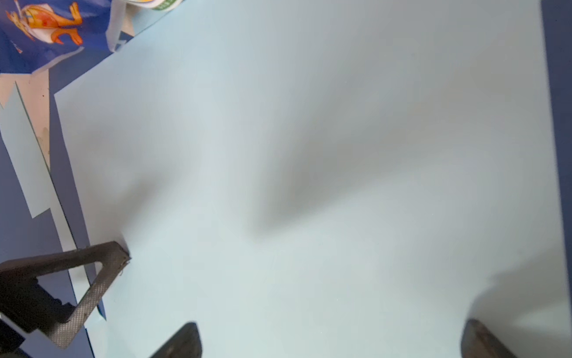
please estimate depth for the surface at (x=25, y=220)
36.7 cm from the camera.
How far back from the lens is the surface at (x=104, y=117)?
About 21.7 cm from the camera.
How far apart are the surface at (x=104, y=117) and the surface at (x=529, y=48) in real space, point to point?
Around 23.7 cm.
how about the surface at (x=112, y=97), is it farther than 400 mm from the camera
no
